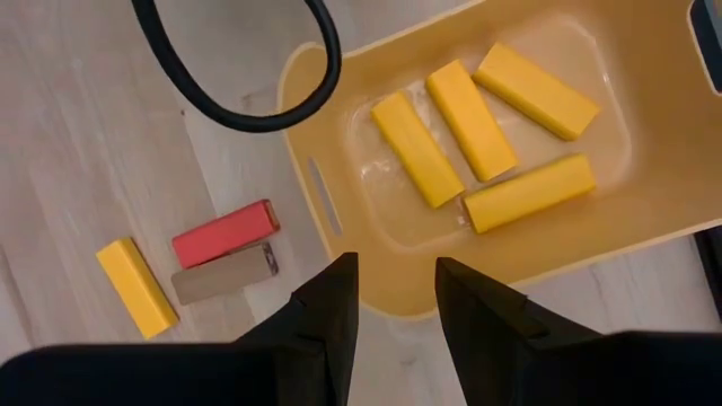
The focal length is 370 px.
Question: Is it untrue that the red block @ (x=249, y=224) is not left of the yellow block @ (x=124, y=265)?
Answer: no

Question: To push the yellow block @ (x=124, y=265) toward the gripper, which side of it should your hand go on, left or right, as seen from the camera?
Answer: left

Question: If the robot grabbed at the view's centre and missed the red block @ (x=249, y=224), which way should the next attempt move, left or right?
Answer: left

